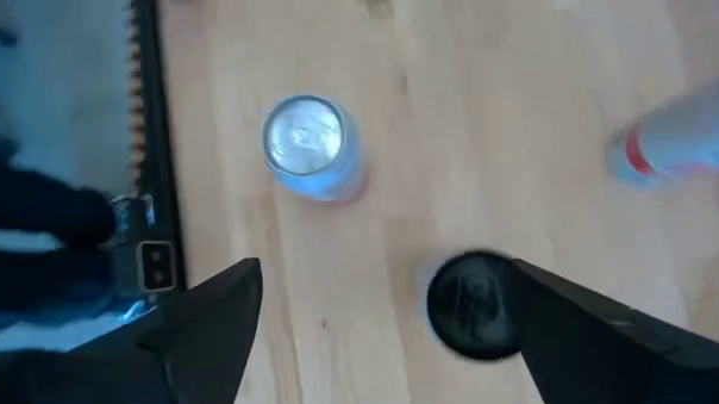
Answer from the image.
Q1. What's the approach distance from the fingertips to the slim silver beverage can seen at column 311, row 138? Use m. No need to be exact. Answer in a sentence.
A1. Only counting the approach direction, the slim silver beverage can seen at column 311, row 138 is forward of the fingertip plane by 0.15 m.

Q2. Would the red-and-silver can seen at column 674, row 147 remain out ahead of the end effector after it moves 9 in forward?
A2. no

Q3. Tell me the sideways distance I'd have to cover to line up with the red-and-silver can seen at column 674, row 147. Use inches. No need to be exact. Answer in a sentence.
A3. The horizontal offset in the image from the tool tip to the red-and-silver can seen at column 674, row 147 is 8 in to the right.

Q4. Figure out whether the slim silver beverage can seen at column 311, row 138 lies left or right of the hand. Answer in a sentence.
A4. In the photo, the slim silver beverage can seen at column 311, row 138 is found to the left of the gripper.

